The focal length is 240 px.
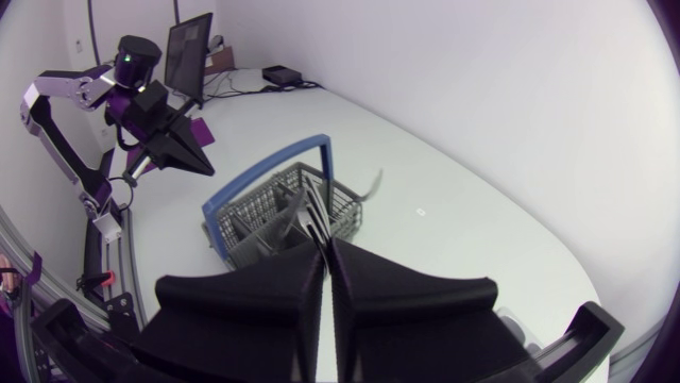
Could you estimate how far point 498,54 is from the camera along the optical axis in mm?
439

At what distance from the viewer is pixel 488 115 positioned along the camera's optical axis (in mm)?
543

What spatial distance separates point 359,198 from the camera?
0.395 m

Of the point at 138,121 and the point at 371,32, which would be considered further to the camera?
the point at 371,32

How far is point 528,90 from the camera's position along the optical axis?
415 mm

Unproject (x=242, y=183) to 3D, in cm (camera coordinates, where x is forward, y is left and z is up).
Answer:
(26.6, 10.1, -0.5)

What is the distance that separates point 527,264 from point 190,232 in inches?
30.10

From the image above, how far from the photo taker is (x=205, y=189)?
0.559 metres

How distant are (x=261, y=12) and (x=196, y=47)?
69.5cm

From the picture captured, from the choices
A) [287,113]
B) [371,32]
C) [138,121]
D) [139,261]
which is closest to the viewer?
[138,121]

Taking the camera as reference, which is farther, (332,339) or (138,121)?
(332,339)

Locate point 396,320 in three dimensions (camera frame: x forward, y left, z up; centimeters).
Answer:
(3.8, -1.2, -2.6)

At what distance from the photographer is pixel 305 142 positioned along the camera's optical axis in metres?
0.327

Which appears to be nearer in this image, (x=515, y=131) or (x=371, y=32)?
(x=515, y=131)

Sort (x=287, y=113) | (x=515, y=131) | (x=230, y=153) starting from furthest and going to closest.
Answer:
1. (x=287, y=113)
2. (x=230, y=153)
3. (x=515, y=131)

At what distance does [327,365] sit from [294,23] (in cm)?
133.1

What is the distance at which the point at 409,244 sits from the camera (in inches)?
17.92

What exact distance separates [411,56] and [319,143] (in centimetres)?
53.4

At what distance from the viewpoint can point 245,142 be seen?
2.391 ft

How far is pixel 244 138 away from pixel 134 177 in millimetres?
493

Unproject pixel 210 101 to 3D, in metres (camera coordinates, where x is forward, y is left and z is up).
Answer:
(1.007, 0.566, 0.369)

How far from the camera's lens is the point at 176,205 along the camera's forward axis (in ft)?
1.681

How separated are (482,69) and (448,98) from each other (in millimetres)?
148
